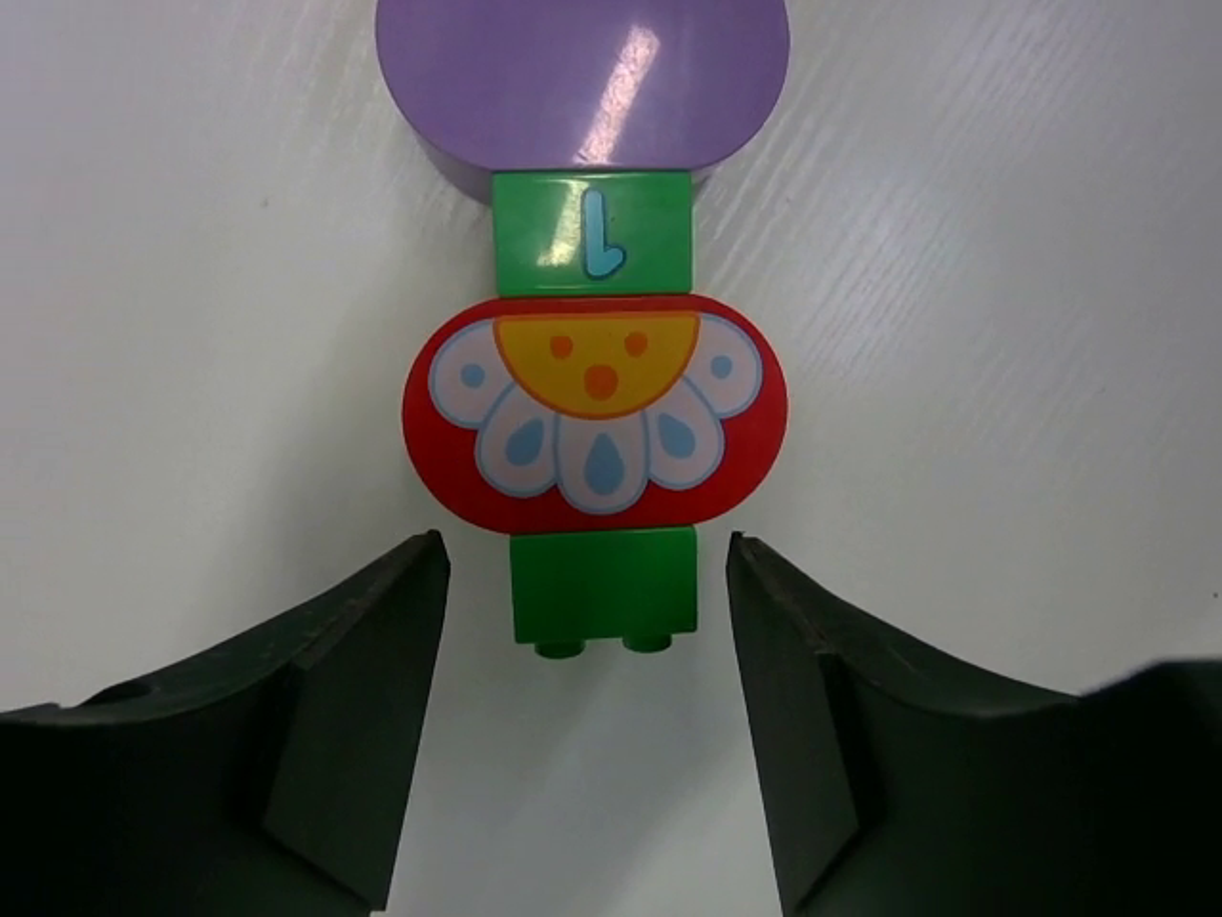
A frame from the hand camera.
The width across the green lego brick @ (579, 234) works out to 2 centimetres.
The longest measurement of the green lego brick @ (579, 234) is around 3 centimetres.
